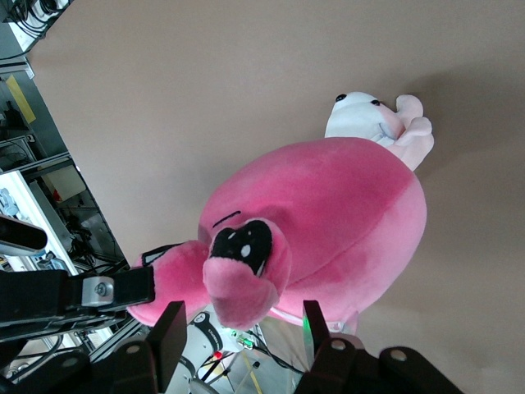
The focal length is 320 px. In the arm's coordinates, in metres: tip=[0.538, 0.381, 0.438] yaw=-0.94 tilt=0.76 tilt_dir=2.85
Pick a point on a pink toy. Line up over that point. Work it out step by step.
Pink toy: at (320, 221)
Where the gripper would land: (251, 305)
Error right in the image ≈ 0.007 m
Error up in the image ≈ 0.023 m
Image right, in the arm's axes = (cos(yaw), sin(yaw)) = (cos(-0.94), sin(-0.94)) = (0.590, -0.808)
Image up, in the arm's axes = (-sin(yaw), cos(yaw)) = (0.808, 0.590)
Move = error right × image right + error up × image up = 0.007 × (0.590, -0.808) + 0.023 × (0.808, 0.590) = (0.023, 0.008) m
New position = tip + move = (0.538, 0.381) + (0.023, 0.008) = (0.561, 0.389) m
Distance to move = √(0.023² + 0.008²) = 0.024 m
Lined up to begin with (within 0.02 m)? 0.024 ≥ 0.02, so no
